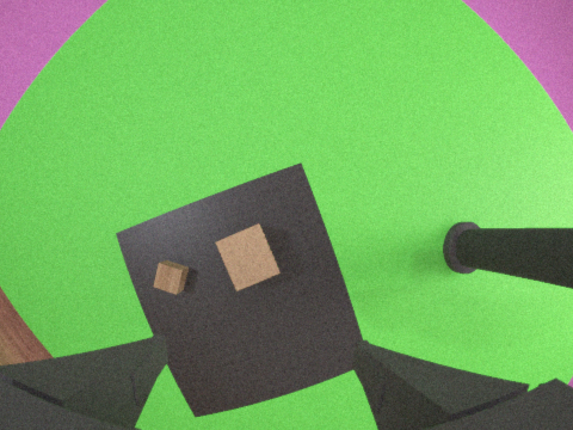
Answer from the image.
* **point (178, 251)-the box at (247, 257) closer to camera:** The box at (247, 257).
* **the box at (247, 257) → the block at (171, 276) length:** 124 mm.
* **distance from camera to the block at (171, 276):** 367 mm.
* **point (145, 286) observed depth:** 397 mm.
